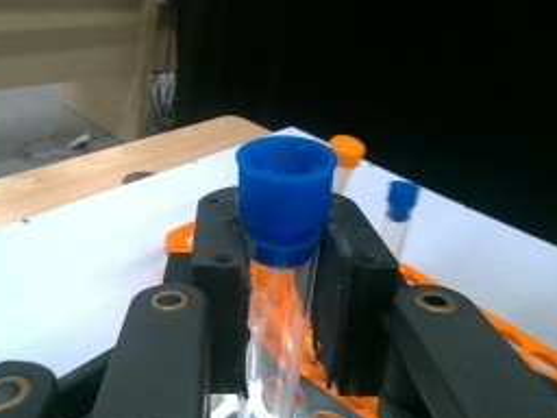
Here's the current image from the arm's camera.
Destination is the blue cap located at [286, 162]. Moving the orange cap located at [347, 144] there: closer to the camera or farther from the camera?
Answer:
closer
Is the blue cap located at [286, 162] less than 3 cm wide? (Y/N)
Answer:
Y
